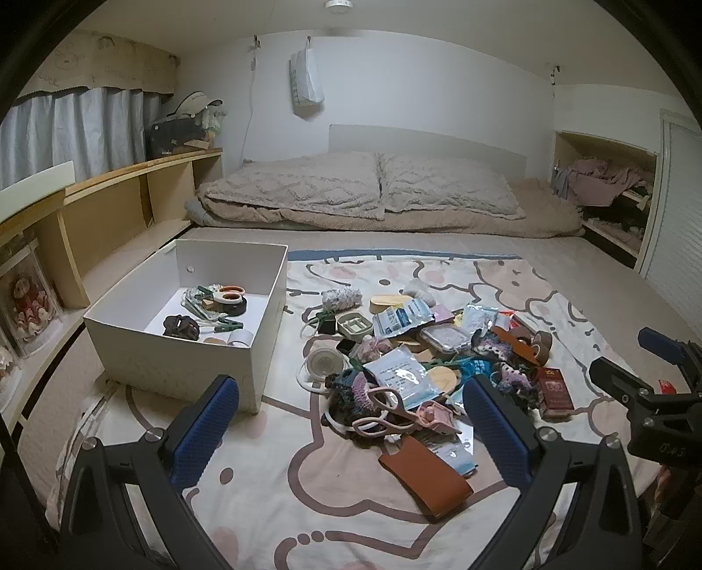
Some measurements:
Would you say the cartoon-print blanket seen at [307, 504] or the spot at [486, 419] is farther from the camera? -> cartoon-print blanket seen at [307, 504]
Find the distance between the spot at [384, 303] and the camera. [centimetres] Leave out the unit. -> 51.5
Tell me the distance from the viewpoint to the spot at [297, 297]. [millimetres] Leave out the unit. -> 563
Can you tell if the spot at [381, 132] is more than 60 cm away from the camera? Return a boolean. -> True
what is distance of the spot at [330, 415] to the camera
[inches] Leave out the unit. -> 12.5
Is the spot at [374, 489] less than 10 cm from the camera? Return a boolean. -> False
